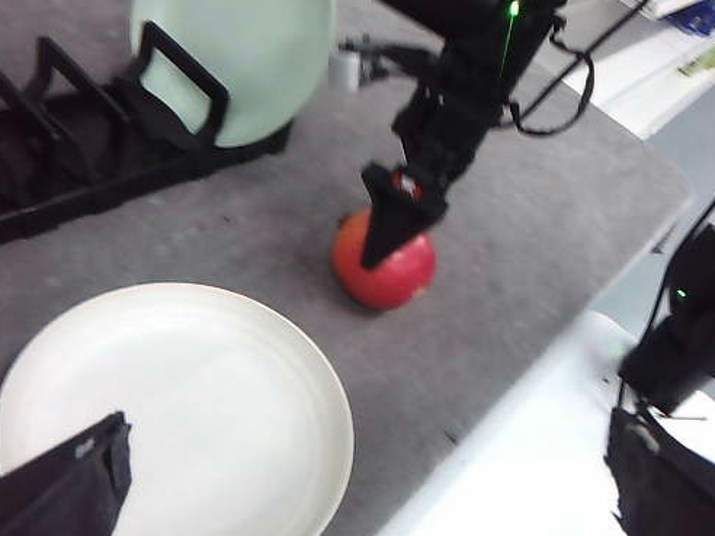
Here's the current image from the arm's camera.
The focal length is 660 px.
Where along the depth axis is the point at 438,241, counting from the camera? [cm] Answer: Looks like 62.8 centimeters.
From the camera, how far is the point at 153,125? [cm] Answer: 56.2 centimeters.
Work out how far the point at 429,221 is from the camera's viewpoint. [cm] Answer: About 46.1 centimeters from the camera.
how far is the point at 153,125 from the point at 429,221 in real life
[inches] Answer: Looks like 10.2 inches.
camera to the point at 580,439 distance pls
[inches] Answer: That's 20.6 inches.
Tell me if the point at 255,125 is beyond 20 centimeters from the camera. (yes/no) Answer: yes
